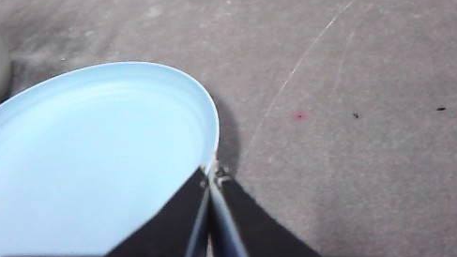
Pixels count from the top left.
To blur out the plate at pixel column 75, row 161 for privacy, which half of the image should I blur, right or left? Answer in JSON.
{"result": "left"}
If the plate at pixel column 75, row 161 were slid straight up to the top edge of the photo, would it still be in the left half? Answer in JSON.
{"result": "yes"}
